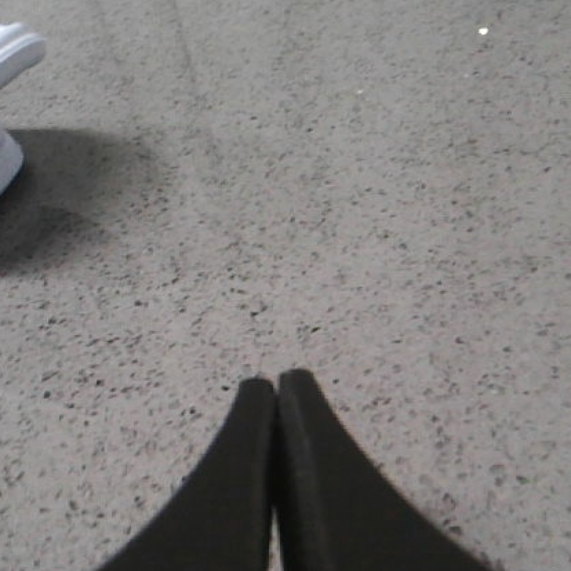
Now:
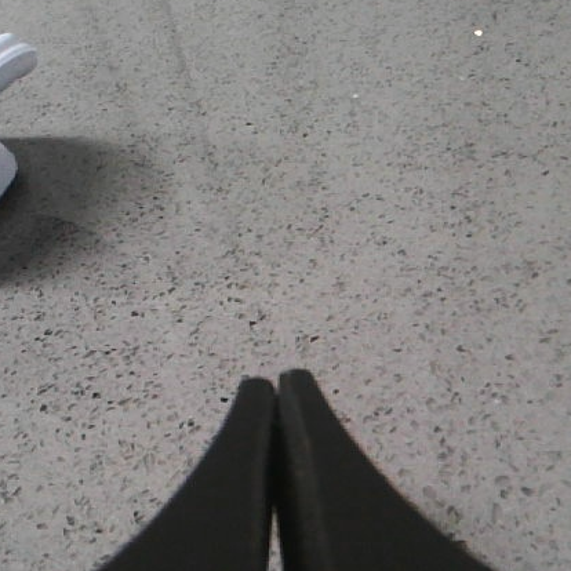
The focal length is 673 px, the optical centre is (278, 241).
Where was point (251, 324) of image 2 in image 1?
[253, 315]
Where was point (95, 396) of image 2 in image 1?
[98, 384]
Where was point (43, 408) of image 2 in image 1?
[47, 395]
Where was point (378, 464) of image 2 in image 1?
[376, 453]
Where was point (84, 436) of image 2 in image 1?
[87, 423]
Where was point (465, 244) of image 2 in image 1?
[466, 239]
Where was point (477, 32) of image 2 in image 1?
[482, 30]
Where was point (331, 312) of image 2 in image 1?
[332, 303]
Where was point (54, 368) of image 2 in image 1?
[58, 356]
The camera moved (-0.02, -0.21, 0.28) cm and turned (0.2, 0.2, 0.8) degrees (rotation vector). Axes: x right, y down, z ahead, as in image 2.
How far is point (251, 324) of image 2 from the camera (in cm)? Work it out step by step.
Same point in image 1: (253, 315)
Lens distortion: small
Without the rotation = (253, 315) rotated by (-0.2, -0.2, -0.8) degrees = (252, 318)
Disparity in y = 318 - 324 = -6 px, too small to triangulate
Estimated depth ≈ 22.7 cm
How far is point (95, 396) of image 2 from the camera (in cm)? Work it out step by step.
Same point in image 1: (98, 384)
Lens distortion: small
Without the rotation = (98, 384) rotated by (-0.2, -0.2, -0.8) degrees = (97, 389)
Disparity in y = 389 - 396 = -7 px, too small to triangulate
Estimated depth ≈ 21.7 cm
